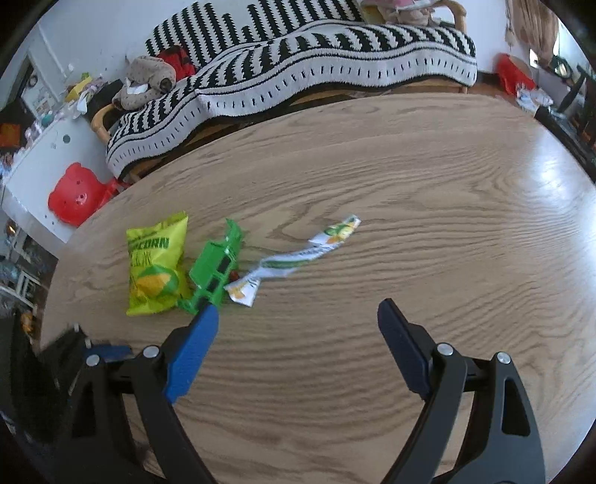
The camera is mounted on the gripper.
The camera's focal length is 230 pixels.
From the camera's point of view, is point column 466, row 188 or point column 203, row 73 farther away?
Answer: point column 203, row 73
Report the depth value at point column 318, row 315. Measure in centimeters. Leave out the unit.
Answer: 14.4
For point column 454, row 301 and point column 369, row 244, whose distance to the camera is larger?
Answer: point column 369, row 244
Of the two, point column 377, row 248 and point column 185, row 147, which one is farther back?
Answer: point column 185, row 147
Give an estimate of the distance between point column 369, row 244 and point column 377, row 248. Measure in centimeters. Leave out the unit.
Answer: 0.7
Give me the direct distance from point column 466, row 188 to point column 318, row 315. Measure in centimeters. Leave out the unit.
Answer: 16.6
